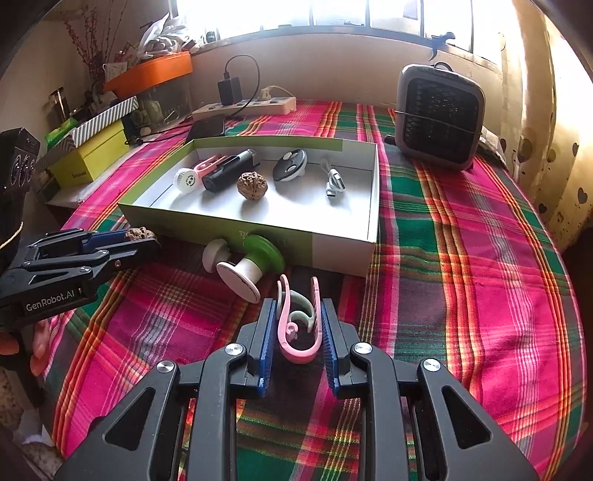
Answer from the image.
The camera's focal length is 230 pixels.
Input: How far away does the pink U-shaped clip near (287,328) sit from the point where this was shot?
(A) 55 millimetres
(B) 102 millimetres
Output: B
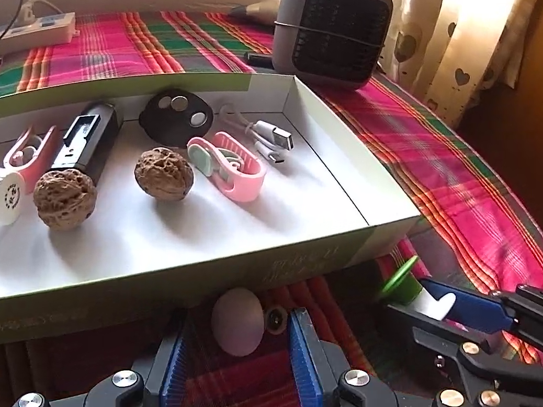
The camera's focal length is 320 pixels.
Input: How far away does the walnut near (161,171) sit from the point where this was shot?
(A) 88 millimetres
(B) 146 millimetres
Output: B
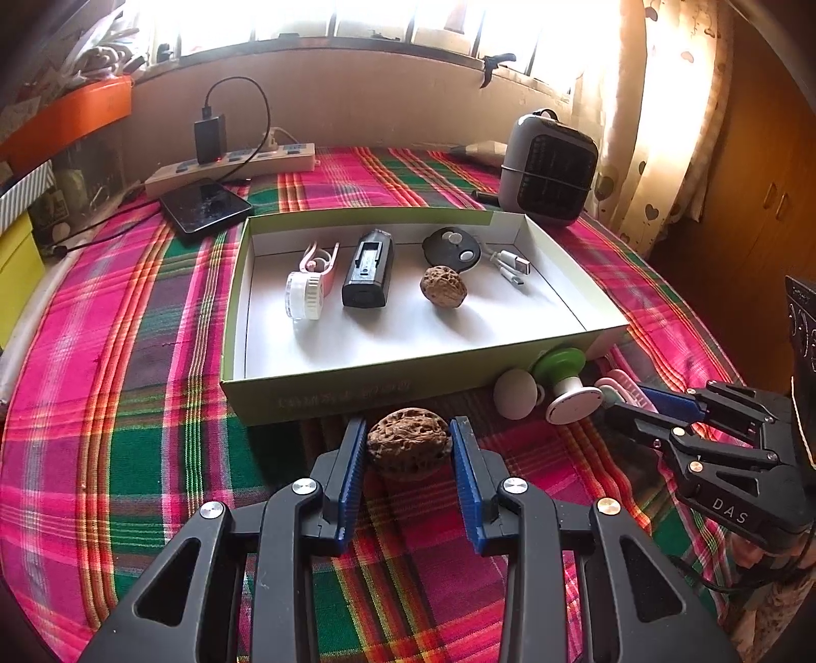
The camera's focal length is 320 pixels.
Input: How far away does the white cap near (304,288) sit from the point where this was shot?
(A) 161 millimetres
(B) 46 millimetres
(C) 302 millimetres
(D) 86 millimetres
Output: A
